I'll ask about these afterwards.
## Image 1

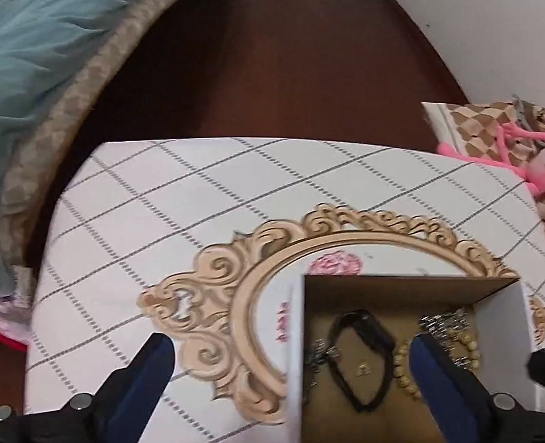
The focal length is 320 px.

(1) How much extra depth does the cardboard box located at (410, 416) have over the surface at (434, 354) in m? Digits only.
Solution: 0.111
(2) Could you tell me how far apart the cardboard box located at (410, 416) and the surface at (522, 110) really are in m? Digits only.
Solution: 0.902
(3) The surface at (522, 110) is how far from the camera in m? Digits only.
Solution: 0.654
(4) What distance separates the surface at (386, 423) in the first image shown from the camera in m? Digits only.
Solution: 0.193
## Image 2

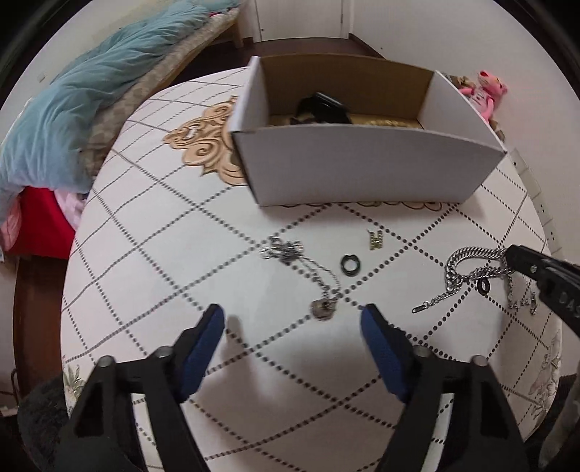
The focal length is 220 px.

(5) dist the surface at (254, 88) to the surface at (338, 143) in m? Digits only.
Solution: 0.080
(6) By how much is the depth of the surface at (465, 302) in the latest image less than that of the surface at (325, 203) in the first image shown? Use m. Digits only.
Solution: 0.171
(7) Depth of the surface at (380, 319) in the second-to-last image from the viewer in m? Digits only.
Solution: 0.233
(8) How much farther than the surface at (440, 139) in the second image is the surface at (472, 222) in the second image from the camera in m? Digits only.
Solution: 0.053
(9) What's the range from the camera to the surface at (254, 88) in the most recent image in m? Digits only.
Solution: 0.126
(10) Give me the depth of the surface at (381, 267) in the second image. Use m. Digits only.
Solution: 0.137
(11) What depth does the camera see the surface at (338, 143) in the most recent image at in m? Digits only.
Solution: 0.103
